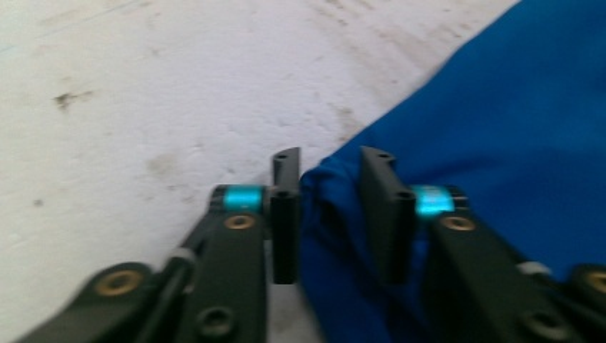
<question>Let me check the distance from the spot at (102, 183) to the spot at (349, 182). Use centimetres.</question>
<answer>8.7 centimetres</answer>
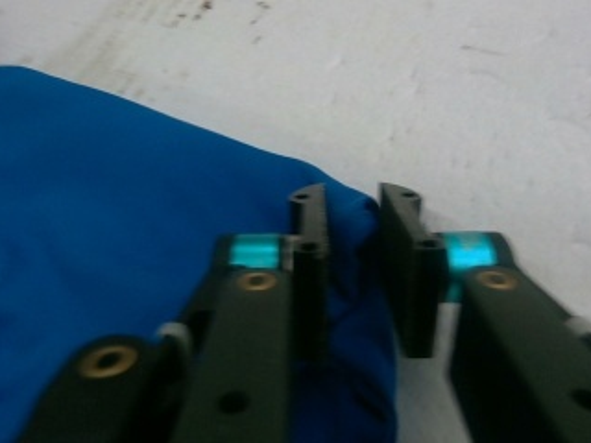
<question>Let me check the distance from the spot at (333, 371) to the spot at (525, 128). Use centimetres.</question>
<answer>8.9 centimetres</answer>
